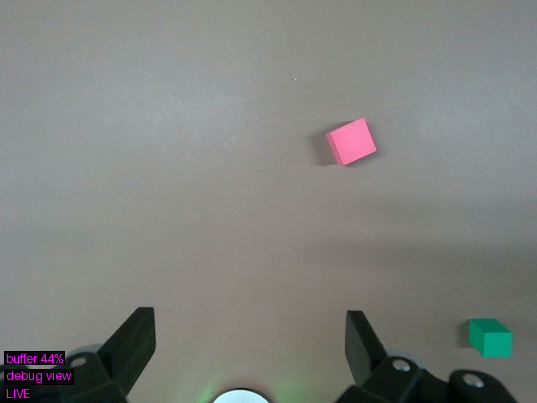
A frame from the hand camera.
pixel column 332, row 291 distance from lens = 64.3 centimeters.
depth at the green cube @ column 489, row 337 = 59.2 centimeters.
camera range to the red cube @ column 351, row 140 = 53.4 centimeters.
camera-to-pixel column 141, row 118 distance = 60.3 centimeters.
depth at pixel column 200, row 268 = 64.7 centimeters.
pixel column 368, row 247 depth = 62.5 centimeters.
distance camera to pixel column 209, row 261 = 64.4 centimeters.
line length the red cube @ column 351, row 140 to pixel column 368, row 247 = 21.5 centimeters.
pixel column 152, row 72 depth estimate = 58.8 centimeters.
